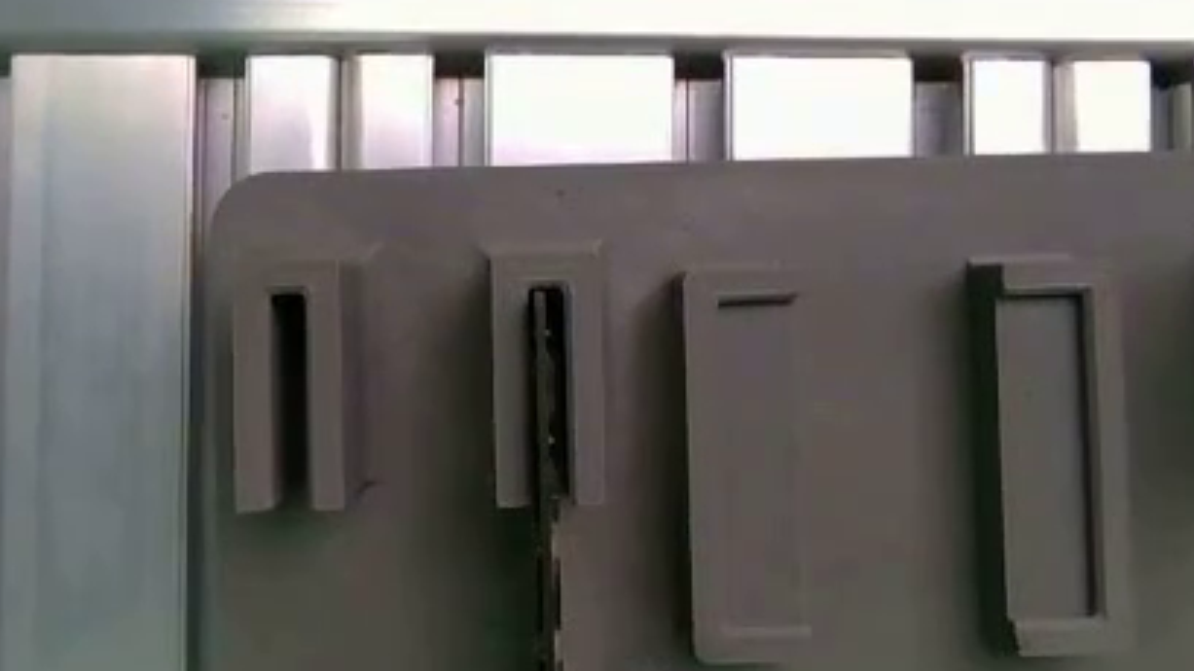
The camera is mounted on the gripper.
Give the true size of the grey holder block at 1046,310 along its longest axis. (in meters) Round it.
Around 0.06 meters
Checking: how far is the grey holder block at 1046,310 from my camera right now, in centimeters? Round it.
Around 17 centimeters
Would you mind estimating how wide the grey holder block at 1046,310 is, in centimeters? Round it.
Around 2 centimeters
